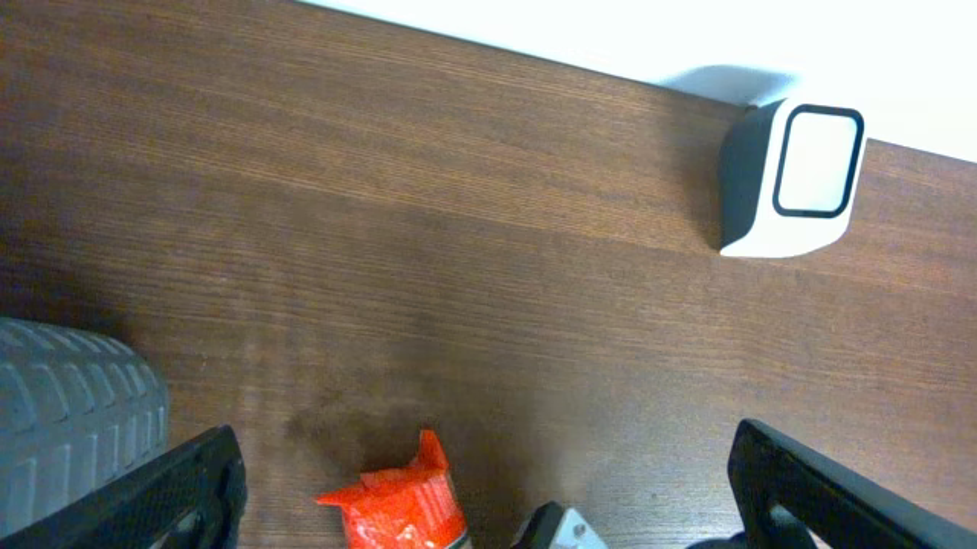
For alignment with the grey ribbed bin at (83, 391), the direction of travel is left.
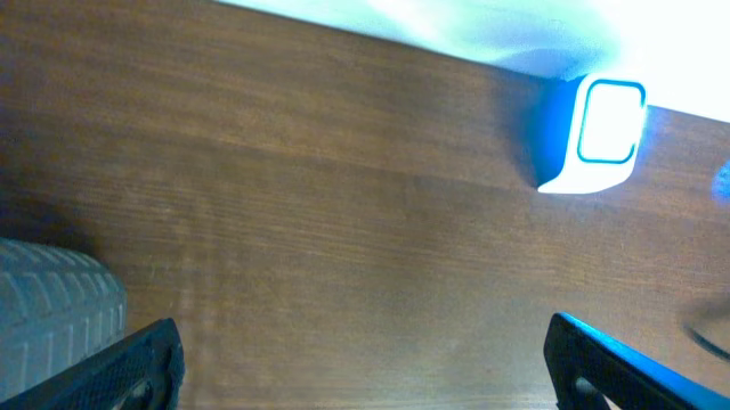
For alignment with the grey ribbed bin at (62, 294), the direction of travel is left.
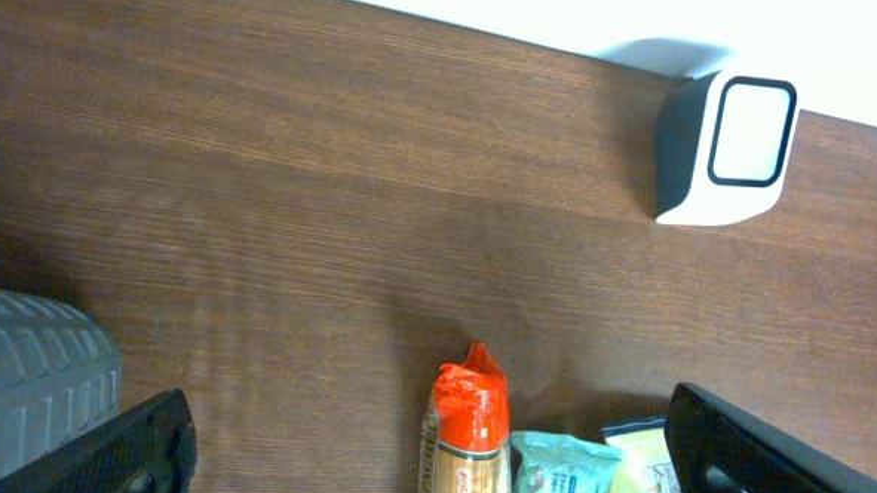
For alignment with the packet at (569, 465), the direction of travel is right.
